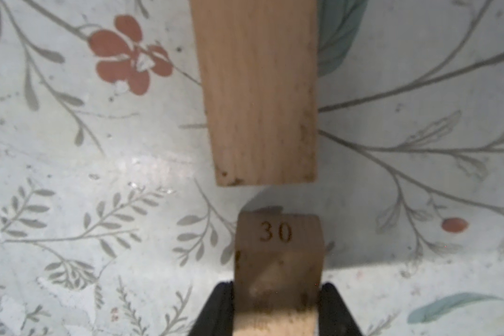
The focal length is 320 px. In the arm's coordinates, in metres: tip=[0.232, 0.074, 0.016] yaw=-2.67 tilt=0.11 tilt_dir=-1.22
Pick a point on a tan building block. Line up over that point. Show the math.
Tan building block: at (278, 249)
Where the gripper would land: (280, 301)
Error right in the picture ≈ -0.002 m
Error up in the picture ≈ 0.023 m
Picture right, in the arm's axes = (cos(yaw), sin(yaw)) = (cos(-2.67), sin(-2.67)) = (-0.891, -0.454)
Picture up, in the arm's axes = (-sin(yaw), cos(yaw)) = (0.454, -0.891)
Move = error right × picture right + error up × picture up = -0.002 × (-0.891, -0.454) + 0.023 × (0.454, -0.891) = (0.012, -0.020) m
Target = tip + move = (0.232, 0.074) + (0.012, -0.020) = (0.244, 0.054) m
Length of the move = √(0.012² + (-0.020)²) = 0.023 m
Lined up to begin with (within 0.02 m)? 0.023 ≥ 0.02, so no
